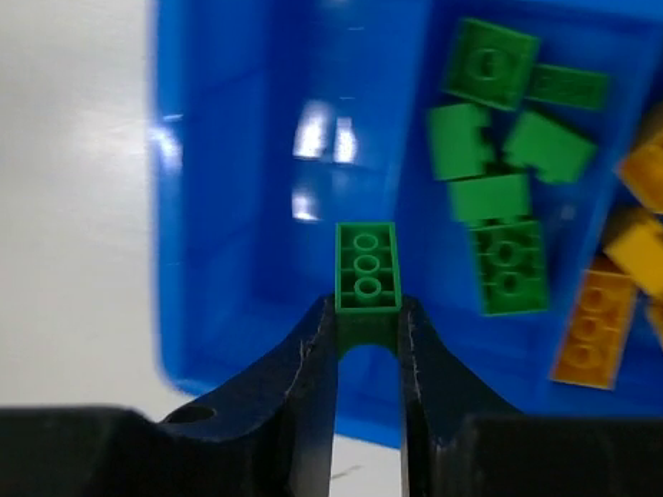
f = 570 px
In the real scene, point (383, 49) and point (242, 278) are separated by 14.4 cm, point to point.
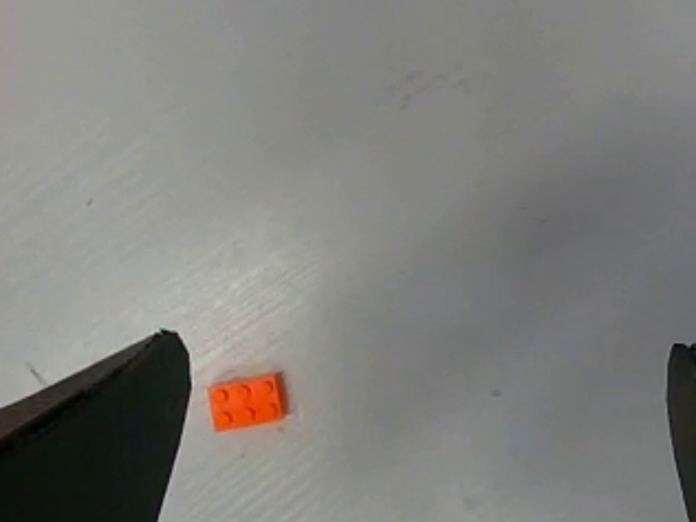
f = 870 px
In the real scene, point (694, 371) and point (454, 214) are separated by 18.5 cm, point to point.
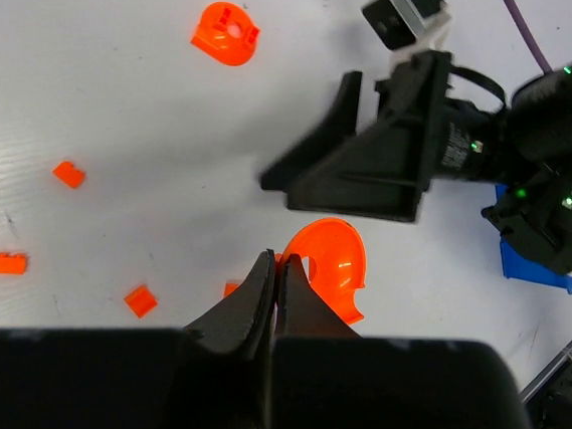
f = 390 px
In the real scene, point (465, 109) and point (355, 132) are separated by 8.4 cm, point to point.
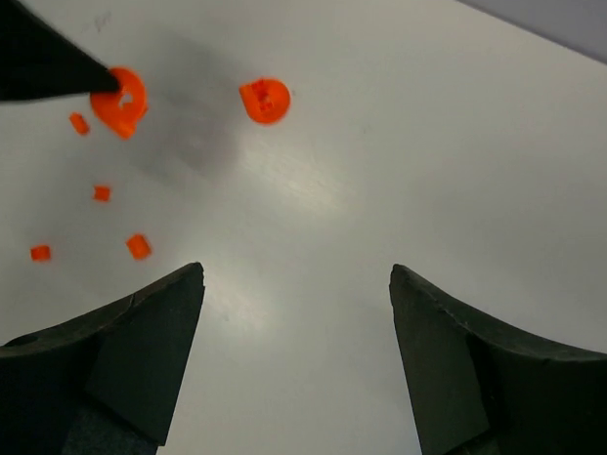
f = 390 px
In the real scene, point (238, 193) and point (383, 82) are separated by 18.0 cm, point to point.
